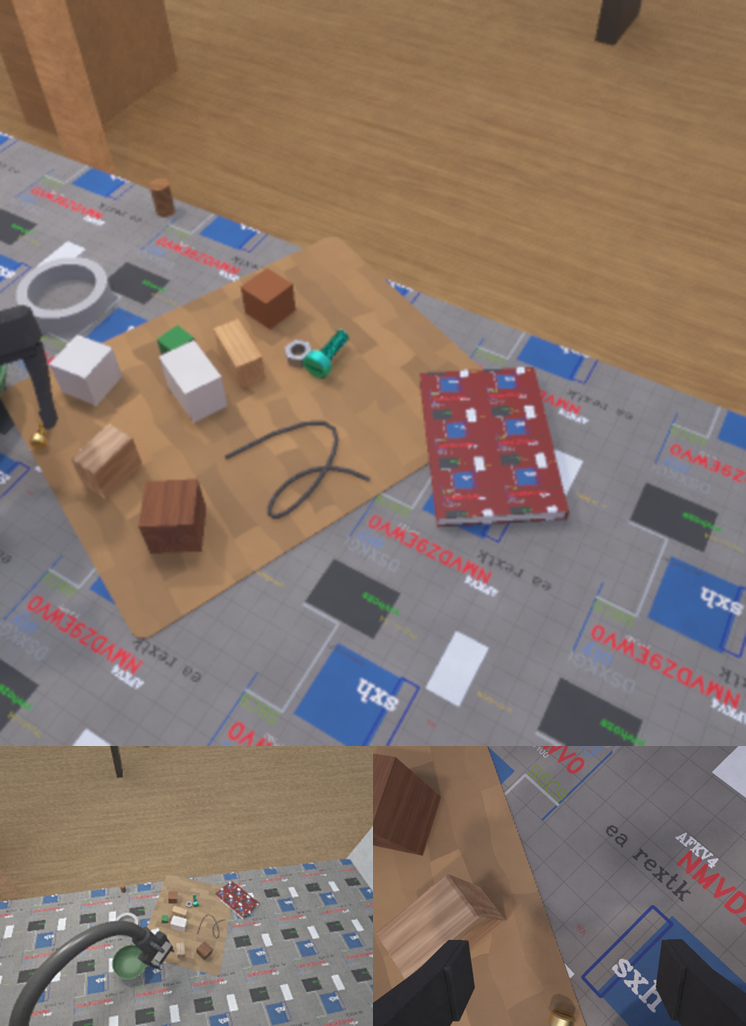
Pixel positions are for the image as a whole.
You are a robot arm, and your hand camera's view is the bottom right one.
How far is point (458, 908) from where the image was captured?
0.450 feet

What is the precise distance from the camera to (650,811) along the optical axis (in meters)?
0.18

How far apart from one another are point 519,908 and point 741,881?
0.14 meters

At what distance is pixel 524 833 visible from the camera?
18.9 cm

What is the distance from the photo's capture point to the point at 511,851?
185 mm

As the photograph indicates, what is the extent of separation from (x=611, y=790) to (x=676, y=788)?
44 millimetres

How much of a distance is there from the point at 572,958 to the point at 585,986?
0.060 ft

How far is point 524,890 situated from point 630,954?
79 mm

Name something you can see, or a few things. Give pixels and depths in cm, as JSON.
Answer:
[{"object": "block", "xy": [439, 922], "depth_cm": 13.7}]

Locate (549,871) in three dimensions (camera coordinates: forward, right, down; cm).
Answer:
(18.1, -0.7, -1.0)

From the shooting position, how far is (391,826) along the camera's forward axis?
163mm

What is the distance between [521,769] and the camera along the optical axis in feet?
0.65

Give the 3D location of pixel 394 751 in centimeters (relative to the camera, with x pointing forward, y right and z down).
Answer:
(21.4, -13.0, -10.6)

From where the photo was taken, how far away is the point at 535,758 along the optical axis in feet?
0.65

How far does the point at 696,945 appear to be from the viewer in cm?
16.0
